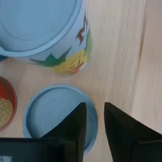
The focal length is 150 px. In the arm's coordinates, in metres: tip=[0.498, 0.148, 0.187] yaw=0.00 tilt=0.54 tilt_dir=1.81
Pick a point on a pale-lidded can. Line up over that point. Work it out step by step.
Pale-lidded can: pixel (50, 114)
Where the gripper would land: (95, 107)
Gap right in the picture ≈ -0.043 m
Gap up in the picture ≈ -0.007 m
Picture right, in the arm's axes = (cos(yaw), sin(yaw)) = (cos(0.00), sin(0.00)) = (1.000, 0.000)
Picture up, in the arm's axes = (-sin(yaw), cos(yaw)) = (0.000, 1.000)
Move = gap right × picture right + gap up × picture up = -0.043 × (1.000, 0.000) + (-0.007) × (0.000, 1.000) = (-0.043, -0.007) m
Goal = tip + move = (0.498, 0.148) + (-0.043, -0.007) = (0.455, 0.141) m
Distance to move = √((-0.043)² + (-0.007)²) = 0.044 m
Lined up before moving (within 0.02 m)? 0.044 ≥ 0.02, so no
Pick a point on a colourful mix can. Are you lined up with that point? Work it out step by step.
Colourful mix can: pixel (25, 27)
Where the gripper would land: (95, 107)
Gap right in the picture ≈ -0.031 m
Gap up in the picture ≈ 0.039 m
Picture right, in the arm's axes = (cos(yaw), sin(yaw)) = (cos(0.00), sin(0.00)) = (1.000, 0.000)
Picture up, in the arm's axes = (-sin(yaw), cos(yaw)) = (0.000, 1.000)
Move = gap right × picture right + gap up × picture up = -0.031 × (1.000, 0.000) + 0.039 × (0.000, 1.000) = (-0.031, 0.039) m
Goal = tip + move = (0.498, 0.148) + (-0.031, 0.039) = (0.467, 0.187) m
Distance to move = √((-0.031)² + 0.039²) = 0.050 m
Lined up (within 0.02 m)? 0.050 ≥ 0.02, so no
